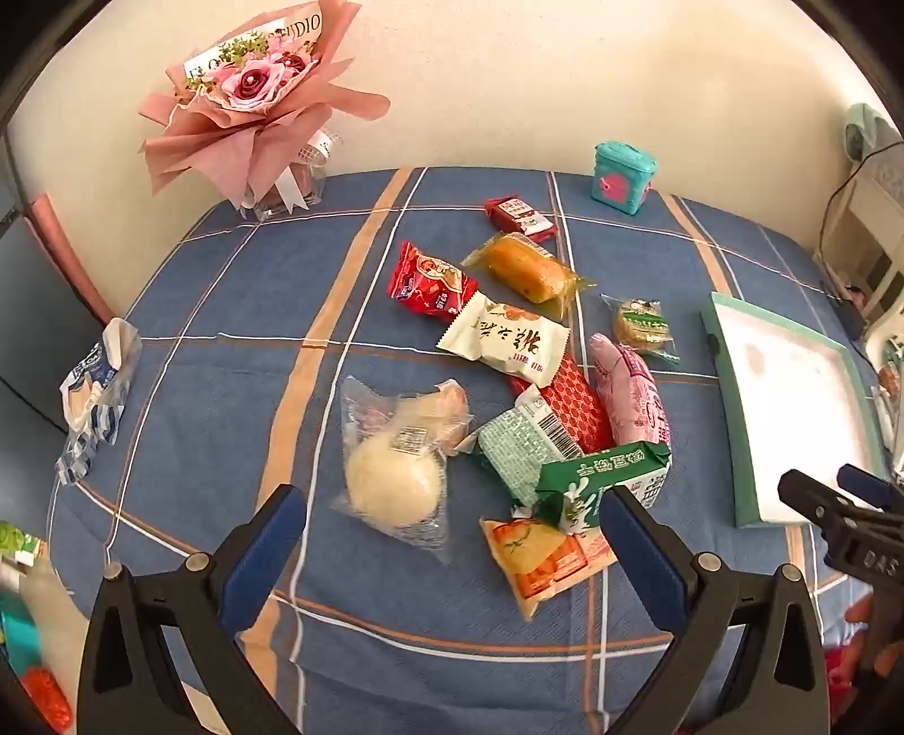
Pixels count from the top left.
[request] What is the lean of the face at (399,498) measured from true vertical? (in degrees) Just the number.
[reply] 47
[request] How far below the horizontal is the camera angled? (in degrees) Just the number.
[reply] 55
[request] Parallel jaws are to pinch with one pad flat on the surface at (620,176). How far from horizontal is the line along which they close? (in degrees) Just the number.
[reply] 4
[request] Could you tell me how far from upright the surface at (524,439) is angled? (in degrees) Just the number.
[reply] 75
